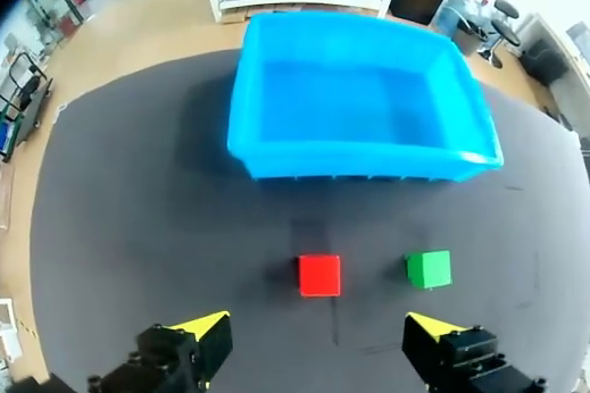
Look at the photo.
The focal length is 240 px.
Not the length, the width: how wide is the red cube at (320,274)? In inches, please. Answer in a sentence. In reality, the red cube at (320,274) is 1.3 inches wide.
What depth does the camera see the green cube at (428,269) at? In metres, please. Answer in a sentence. The camera sees the green cube at (428,269) at a depth of 0.184 metres.
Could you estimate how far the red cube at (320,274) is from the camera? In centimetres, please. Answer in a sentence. In camera coordinates, the red cube at (320,274) has a depth of 17.5 centimetres.
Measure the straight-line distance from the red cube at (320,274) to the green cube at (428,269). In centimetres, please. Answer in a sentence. The red cube at (320,274) and the green cube at (428,269) are 9.1 centimetres apart.
